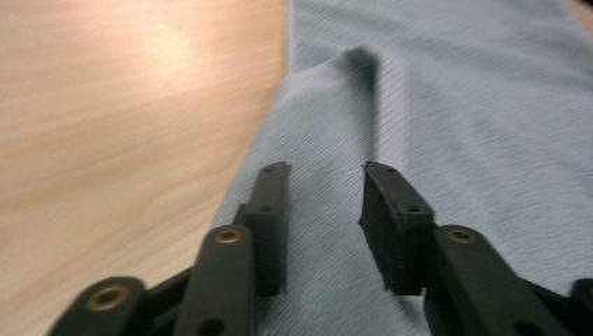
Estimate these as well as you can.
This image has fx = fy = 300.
Depth to the towel at pixel column 455, row 105, please.
1) 14.0 centimeters
2) 22.4 centimeters
2
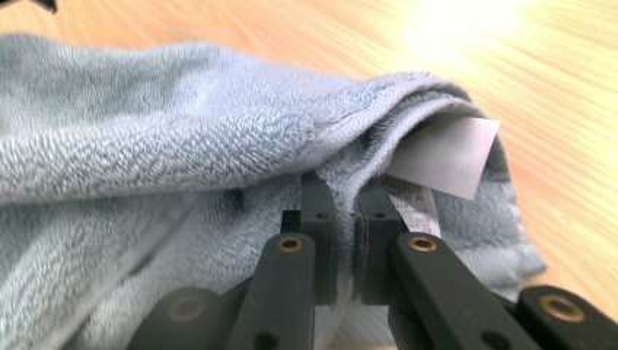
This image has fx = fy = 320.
Depth to the white fabric label at pixel column 443, row 155, please.
1) 12.0 centimeters
2) 18.6 centimeters
1
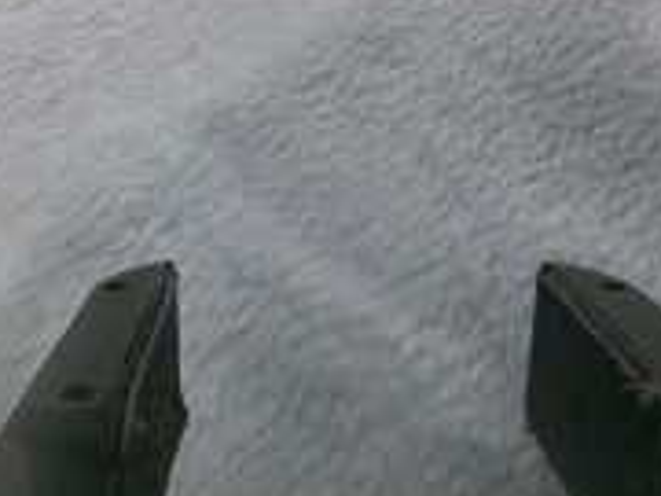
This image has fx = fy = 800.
Depth to the surface at column 178, row 23, please.
1) 51.2 centimeters
2) 18.3 centimeters
3) 30.6 centimeters
2
